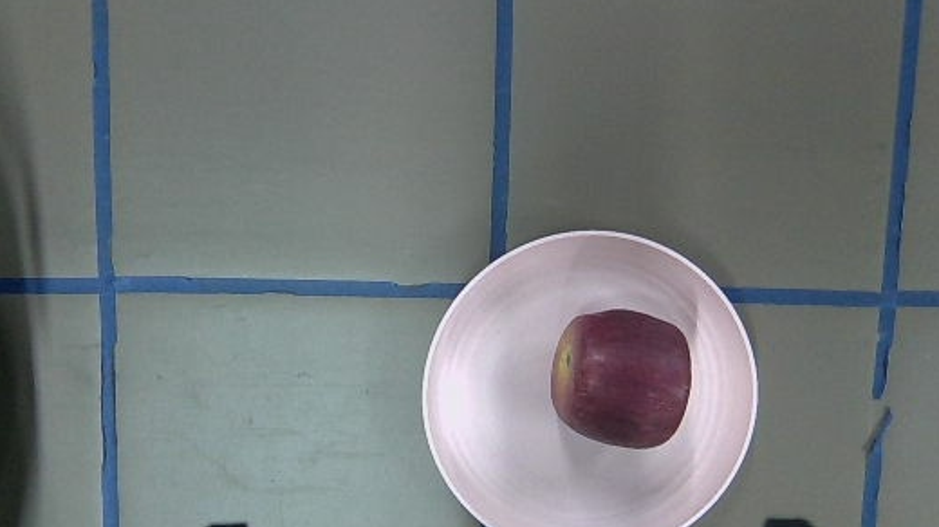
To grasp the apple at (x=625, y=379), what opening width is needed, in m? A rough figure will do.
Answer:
Approximately 0.08 m.
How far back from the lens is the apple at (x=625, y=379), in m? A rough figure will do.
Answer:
Maybe 0.44 m.
